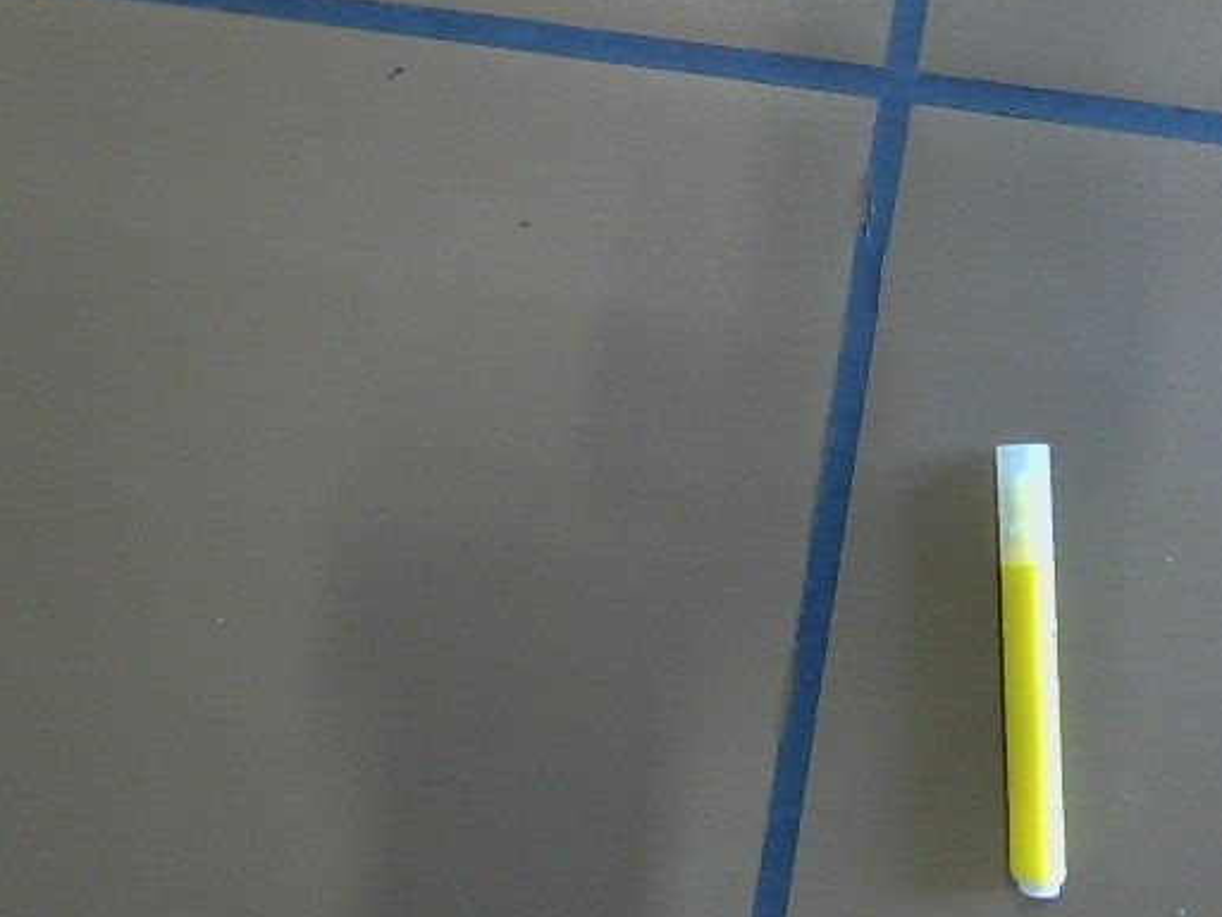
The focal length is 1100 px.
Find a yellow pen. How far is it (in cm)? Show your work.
Position in the image: (1032, 684)
Opposite edges: (1021, 444), (1039, 897)
Span in pixels = √((1039 − 1021)² + (897 − 444)²) = 453 px
Actual span ≈ 13.4 cm
Distance = focal length × actual span / span in pixels = 1100 × 13.4 / 453 = 32.5 cm
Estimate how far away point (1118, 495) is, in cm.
33.7
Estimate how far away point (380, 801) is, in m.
0.344
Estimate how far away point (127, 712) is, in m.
0.349
